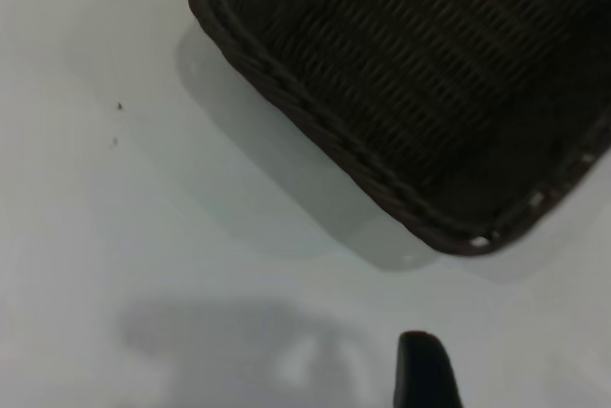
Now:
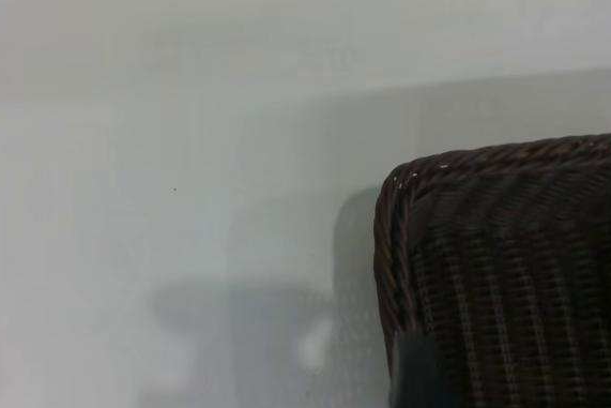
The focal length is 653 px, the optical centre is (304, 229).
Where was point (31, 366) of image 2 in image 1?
[152, 60]
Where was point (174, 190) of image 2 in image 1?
out of view
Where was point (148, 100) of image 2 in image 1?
out of view
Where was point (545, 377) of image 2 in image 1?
on the gripper
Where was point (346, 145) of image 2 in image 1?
out of view
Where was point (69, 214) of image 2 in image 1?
out of view
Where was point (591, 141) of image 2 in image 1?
out of view
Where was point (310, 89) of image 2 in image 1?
out of view
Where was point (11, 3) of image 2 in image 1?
out of view
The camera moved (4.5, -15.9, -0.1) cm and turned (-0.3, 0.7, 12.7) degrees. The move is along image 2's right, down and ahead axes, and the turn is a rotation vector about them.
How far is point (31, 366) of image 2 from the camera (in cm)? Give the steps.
Same point in image 1: (152, 60)
Lens distortion: small
With the camera's turn undone = (152, 60) rotated by (0.3, -0.7, -12.7) degrees = (109, 94)
Disparity in y = 94 - 366 = -272 px
Pixels from centre = 94 - 229 = -135 px
Depth = (focal length * move down - pixels from centre * move ahead) / disparity = (653 * (-15.9) - (-135) * (-0.1)) / (-272) = (-10382.7 - 13.5) / (-272) = -10396.2 / (-272) = 38.2 cm
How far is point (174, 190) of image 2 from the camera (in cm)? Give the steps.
Same point in image 1: out of view, so can't triangulate
Depth by eye ≈ 41.2 cm
